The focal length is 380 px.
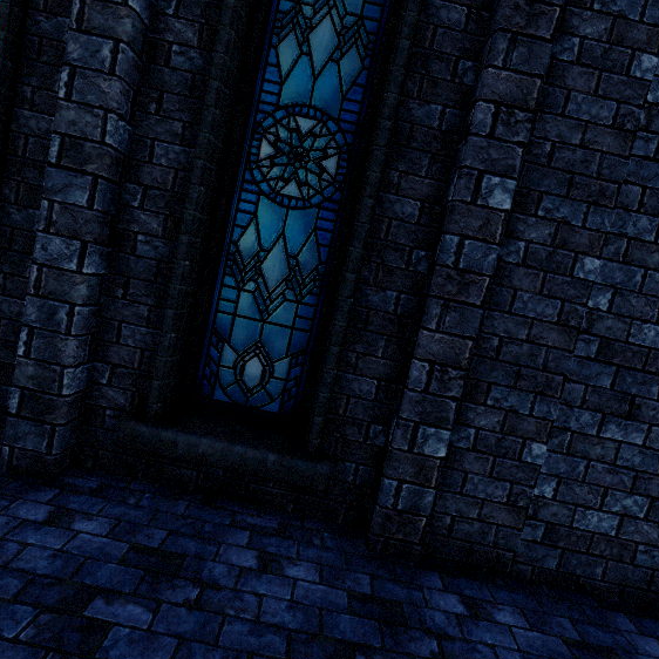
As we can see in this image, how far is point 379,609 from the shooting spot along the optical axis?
2.54 m

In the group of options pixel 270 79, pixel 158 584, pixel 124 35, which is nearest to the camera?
pixel 158 584

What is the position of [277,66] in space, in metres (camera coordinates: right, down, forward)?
(-0.44, -2.24, 3.11)

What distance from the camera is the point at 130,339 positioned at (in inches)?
124

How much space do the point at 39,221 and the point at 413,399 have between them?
313 centimetres

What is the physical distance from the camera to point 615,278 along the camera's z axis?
2.87m

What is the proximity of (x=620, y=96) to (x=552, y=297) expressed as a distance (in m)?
1.53

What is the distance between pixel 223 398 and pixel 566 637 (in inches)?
123

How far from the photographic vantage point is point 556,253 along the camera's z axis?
9.35ft

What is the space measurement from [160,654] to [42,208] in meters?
2.97

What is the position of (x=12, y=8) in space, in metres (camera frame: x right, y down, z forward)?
(-2.41, -2.44, 2.76)

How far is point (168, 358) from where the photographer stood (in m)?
3.08

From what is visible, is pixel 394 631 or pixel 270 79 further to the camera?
pixel 270 79

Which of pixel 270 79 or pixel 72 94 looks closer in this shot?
pixel 72 94

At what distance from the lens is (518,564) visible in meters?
3.15

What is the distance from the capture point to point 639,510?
309 cm

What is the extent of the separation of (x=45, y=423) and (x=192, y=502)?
131 centimetres

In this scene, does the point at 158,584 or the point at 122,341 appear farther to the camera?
the point at 122,341

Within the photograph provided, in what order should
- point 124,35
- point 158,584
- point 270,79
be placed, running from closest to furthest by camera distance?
point 158,584 < point 124,35 < point 270,79

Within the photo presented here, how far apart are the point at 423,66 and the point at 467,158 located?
881mm

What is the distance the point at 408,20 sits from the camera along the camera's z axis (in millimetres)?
2734

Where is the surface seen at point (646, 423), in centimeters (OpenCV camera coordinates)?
(251, 74, 300)

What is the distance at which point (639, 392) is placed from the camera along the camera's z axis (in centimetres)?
297
